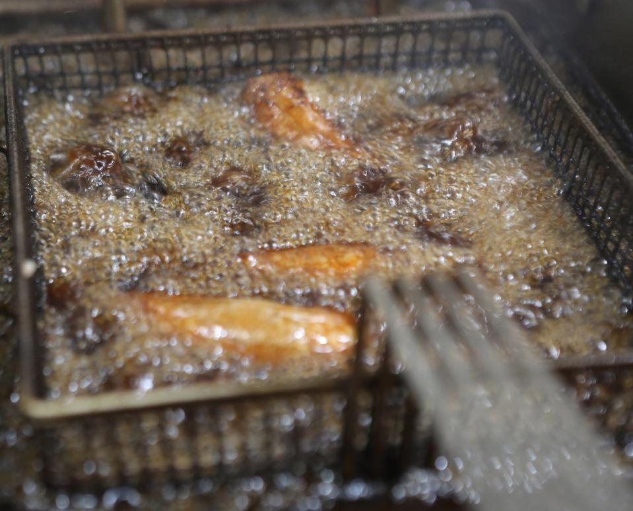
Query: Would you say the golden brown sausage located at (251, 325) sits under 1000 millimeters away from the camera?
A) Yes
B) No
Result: A)
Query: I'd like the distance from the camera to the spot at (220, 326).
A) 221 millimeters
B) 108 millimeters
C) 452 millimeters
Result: C)
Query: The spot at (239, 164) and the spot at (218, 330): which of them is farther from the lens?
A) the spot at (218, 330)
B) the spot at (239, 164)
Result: B)
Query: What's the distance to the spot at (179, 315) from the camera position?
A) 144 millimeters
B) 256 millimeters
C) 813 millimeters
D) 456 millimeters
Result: D)
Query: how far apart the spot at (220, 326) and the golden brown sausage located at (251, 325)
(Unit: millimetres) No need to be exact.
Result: 14 millimeters
